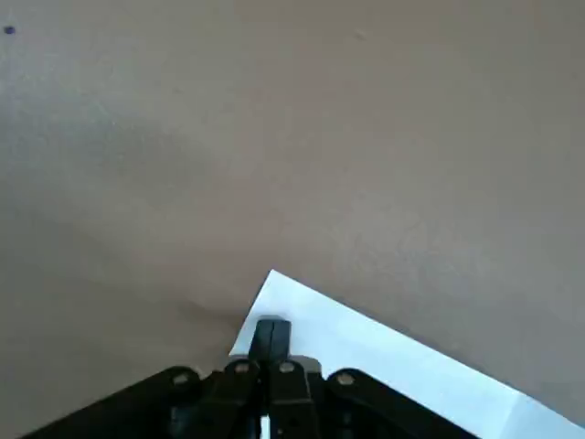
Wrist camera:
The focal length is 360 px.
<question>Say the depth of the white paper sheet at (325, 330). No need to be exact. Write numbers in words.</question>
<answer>sixteen centimetres</answer>
